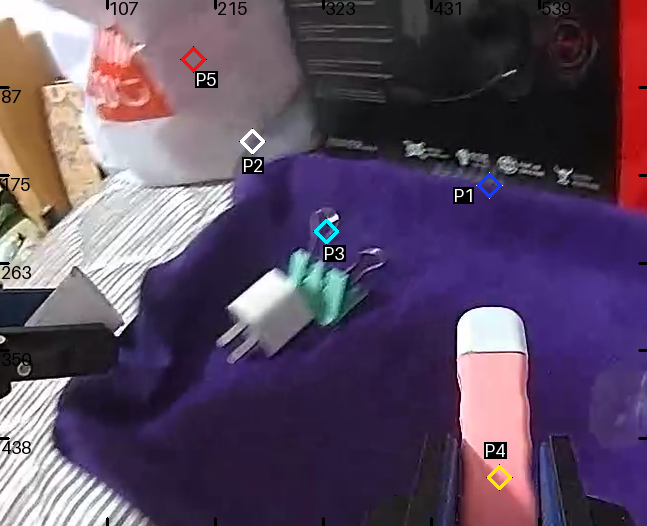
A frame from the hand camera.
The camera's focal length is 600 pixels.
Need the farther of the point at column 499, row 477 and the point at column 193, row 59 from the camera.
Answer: The point at column 193, row 59
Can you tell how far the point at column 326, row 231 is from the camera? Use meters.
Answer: 0.345 meters
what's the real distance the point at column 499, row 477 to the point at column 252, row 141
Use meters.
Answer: 0.353 meters
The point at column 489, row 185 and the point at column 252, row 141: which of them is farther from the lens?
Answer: The point at column 252, row 141
